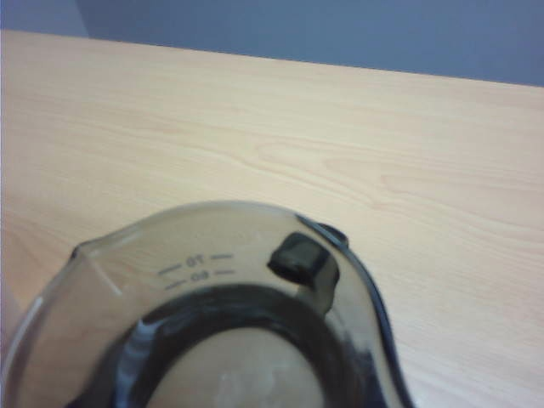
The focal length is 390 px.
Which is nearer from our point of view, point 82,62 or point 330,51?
point 330,51

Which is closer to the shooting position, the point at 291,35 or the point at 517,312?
the point at 517,312

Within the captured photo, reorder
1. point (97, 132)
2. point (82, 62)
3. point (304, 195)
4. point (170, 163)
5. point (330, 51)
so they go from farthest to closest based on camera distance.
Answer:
point (82, 62) > point (330, 51) > point (97, 132) > point (170, 163) > point (304, 195)

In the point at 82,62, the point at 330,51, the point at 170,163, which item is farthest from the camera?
the point at 82,62

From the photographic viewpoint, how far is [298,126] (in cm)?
37.7

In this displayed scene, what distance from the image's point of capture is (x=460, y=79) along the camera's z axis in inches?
16.86

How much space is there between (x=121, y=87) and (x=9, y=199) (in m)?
0.206

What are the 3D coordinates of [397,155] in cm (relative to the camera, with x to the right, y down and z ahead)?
(10.3, -4.1, 33.2)

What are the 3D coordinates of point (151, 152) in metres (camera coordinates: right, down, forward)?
(-0.116, -0.047, 0.359)

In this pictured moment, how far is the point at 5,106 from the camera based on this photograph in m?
0.455

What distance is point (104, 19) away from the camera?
0.583 meters

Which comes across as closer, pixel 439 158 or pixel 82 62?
pixel 439 158

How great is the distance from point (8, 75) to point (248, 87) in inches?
13.69

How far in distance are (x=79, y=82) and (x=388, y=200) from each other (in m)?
0.418

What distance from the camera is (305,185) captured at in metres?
0.309

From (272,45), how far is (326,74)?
3.51 inches

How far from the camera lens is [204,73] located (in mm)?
486

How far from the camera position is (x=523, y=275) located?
0.763 ft

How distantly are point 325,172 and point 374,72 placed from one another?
200mm

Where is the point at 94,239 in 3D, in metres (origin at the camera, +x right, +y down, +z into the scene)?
(-0.131, 0.026, 0.280)

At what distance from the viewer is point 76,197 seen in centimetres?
31.7

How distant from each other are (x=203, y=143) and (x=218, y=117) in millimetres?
48

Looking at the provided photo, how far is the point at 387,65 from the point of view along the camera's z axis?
1.495ft
